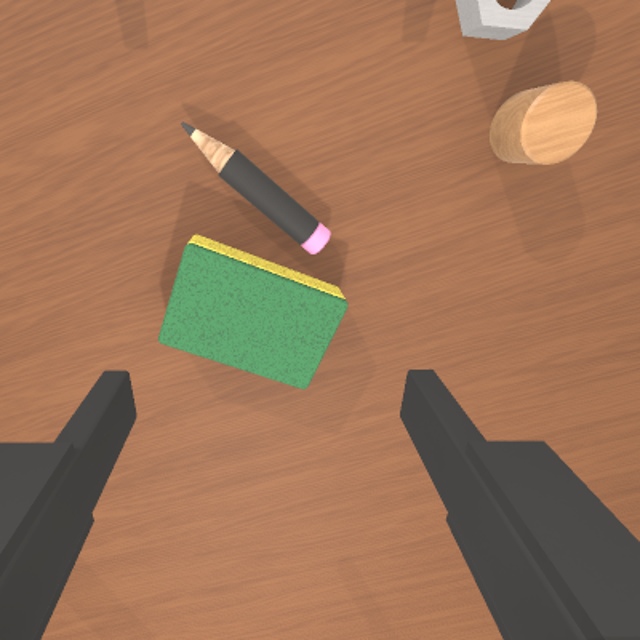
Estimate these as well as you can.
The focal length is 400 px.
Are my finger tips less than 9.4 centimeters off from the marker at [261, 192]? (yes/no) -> No
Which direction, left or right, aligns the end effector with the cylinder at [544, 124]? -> Right, that's it.
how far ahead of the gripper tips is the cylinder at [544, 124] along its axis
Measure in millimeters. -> 97 millimeters from the fingertips.
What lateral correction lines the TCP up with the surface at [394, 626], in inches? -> Maybe 5.6 inches to the right.
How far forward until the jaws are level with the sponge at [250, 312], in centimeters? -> Estimated 9.6 centimeters.
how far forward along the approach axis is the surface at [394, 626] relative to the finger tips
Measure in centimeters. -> 12.5 centimeters from the fingertips.
